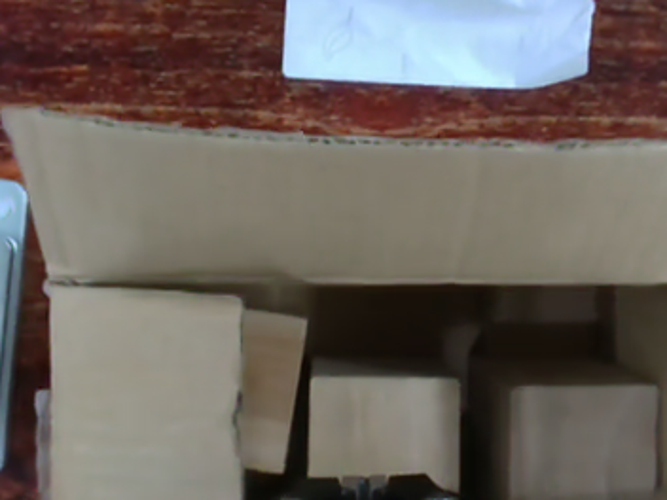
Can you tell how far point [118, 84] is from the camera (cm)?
Roughly 38.5 cm.
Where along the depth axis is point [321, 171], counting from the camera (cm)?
Around 21.1 cm.
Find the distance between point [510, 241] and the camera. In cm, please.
23.0 cm.
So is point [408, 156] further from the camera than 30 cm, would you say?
No.
